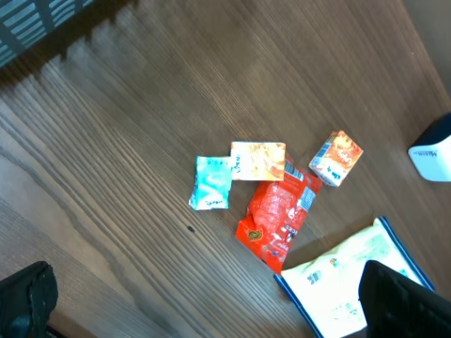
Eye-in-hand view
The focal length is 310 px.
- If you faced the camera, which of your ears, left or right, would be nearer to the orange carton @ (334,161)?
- left
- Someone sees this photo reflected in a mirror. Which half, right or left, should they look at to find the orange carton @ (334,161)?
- left
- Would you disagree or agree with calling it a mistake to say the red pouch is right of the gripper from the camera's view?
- disagree
